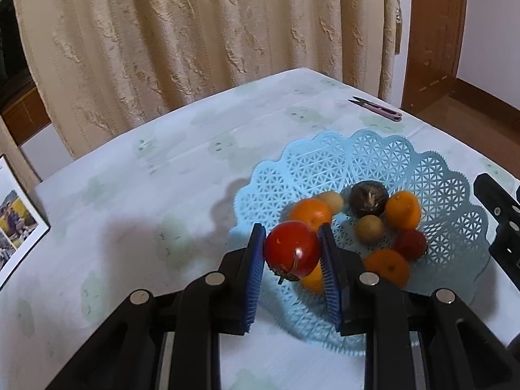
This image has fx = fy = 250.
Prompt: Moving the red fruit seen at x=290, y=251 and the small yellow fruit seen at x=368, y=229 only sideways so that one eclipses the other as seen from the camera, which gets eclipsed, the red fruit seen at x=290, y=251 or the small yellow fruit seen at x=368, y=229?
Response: The small yellow fruit

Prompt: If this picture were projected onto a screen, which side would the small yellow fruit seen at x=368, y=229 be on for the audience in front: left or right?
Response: Right

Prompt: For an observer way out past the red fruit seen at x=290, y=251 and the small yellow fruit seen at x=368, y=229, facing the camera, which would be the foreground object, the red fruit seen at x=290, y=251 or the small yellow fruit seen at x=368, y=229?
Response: The small yellow fruit

